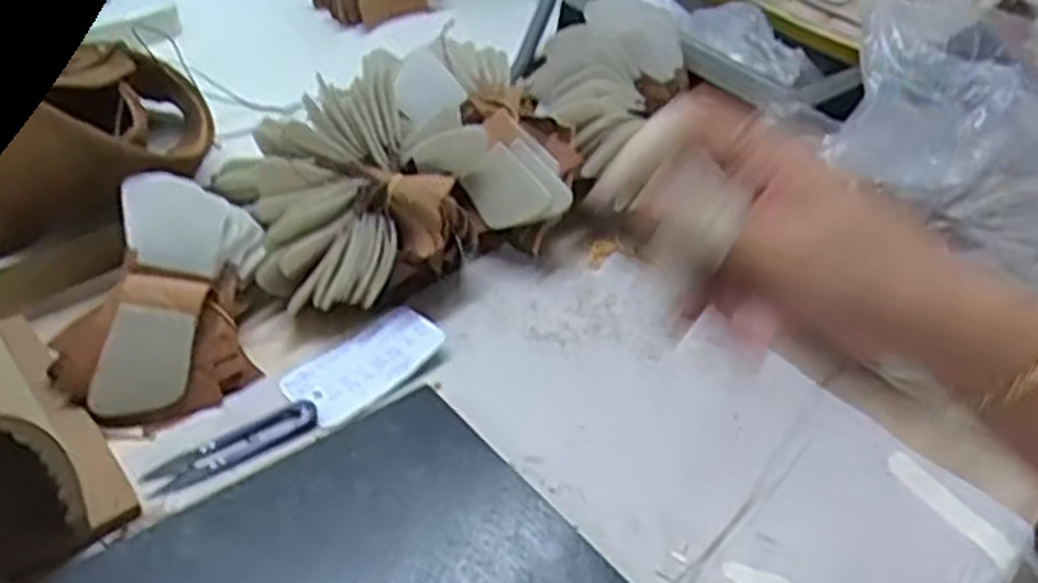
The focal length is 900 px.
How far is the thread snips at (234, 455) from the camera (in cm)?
51.8
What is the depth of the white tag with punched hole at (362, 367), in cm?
58.0
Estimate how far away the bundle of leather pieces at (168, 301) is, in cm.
55.5
